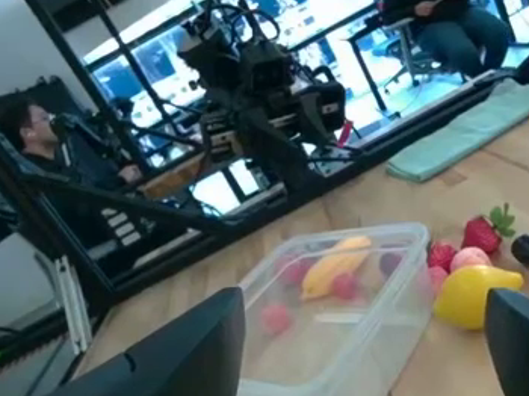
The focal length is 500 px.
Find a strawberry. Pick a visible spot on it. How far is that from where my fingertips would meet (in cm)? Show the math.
Where the fingertips would meet: at (381, 311), depth: about 10.9 cm
Strawberry: at (482, 239), depth: about 40.6 cm
Forward = object depth - fingertip depth = 40.6 - 10.9 = 29.7 cm
Right of the fingertips: about 11.3 cm
Down from the fingertips: about -0.8 cm
Distance = sqrt(forward^2 + right^2 + down^2) = sqrt(29.7^2 + 11.3^2 + (-0.8)^2) = 31.8 cm
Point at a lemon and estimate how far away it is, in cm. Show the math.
Pixel: (473, 280)
Edge pixels: (446, 321), (498, 268)
Apparent size = sqrt((498 - 446)^2 + (321 - 268)^2) = 74 px
Actual size: about 5.1 cm
Distance = focal length * actual size / apparent size = 500 * 5.1 / 74 = 34.5 cm
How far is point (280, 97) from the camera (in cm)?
57.7
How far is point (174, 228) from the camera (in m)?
0.808
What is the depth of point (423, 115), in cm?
78.4
